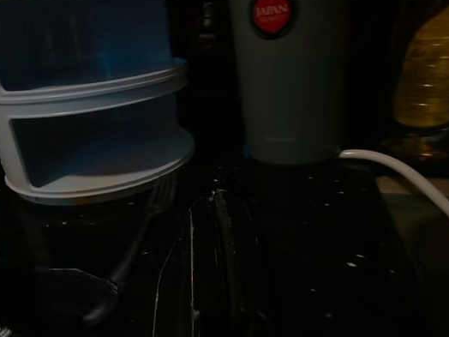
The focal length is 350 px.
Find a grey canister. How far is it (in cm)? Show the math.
Pixel: (289, 63)
Edge pixels: (237, 60), (346, 55)
Size in the image = √((346 - 237)² + (60 - 55)²) = 109 px
Real size ≈ 10.8 cm
Distance from the camera = focal length × real size / size in the image = 350 × 10.8 / 109 = 34.7 cm
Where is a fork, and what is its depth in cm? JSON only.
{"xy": [147, 219], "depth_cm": 31.3}
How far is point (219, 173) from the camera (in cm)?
38.4
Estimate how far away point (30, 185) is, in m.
0.352
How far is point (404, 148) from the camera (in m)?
0.392
